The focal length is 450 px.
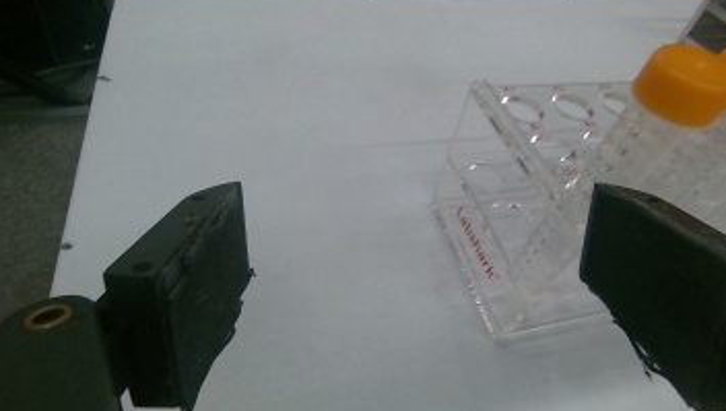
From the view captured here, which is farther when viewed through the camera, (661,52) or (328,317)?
(328,317)

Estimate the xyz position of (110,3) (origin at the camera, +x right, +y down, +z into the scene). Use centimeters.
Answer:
(-74.1, -59.4, 131.1)

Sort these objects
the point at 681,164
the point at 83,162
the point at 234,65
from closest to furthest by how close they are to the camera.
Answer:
the point at 681,164, the point at 83,162, the point at 234,65

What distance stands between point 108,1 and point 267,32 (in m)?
1.272

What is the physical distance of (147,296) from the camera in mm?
63

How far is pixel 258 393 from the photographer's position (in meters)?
0.160

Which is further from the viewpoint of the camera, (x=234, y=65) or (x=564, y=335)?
(x=234, y=65)

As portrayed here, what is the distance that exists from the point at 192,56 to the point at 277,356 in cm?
21.2

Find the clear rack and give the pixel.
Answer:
[531, 255]

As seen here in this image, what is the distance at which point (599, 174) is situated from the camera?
4.81 inches

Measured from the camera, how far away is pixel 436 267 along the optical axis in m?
0.205

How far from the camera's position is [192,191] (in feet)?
0.717

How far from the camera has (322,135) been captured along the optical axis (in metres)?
0.256

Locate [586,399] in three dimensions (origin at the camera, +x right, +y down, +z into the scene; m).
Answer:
(0.087, 0.076, 0.173)

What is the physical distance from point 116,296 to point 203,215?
0.020 metres

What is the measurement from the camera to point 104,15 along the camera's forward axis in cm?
127.6

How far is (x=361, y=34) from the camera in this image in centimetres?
33.8

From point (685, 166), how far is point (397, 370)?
11.9cm
